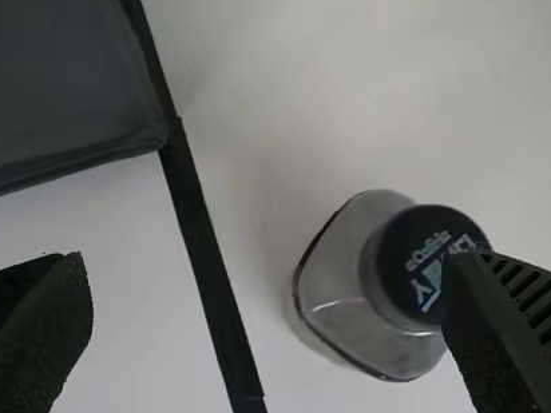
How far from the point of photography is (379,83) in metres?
0.357

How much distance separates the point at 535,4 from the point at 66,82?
0.336m

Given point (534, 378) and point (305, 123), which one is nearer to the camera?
point (534, 378)

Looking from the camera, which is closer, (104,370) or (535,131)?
(104,370)

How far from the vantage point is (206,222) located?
0.322m

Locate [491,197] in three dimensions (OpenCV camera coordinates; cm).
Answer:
(14.4, -0.6, 34.3)

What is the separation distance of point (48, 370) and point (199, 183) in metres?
0.234

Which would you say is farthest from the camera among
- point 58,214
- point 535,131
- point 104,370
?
point 535,131

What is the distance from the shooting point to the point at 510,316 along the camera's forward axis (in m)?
0.087

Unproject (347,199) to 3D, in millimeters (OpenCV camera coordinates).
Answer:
(46, -4, 332)

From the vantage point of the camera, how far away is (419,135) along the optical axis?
349 mm

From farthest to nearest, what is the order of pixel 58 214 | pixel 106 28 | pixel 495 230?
pixel 495 230 > pixel 58 214 > pixel 106 28

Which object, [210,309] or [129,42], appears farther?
[210,309]

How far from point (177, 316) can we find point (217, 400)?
5.3cm

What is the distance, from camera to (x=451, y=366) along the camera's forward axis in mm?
312

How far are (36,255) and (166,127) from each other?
0.347 feet

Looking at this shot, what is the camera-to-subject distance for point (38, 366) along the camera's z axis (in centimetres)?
9.4

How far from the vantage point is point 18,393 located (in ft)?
0.283

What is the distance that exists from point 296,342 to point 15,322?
0.234 meters

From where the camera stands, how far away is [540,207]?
345 mm

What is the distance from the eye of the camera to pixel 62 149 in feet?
0.980

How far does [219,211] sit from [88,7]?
0.499ft

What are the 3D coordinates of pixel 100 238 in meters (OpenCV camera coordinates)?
(-0.102, 0.019, 0.314)
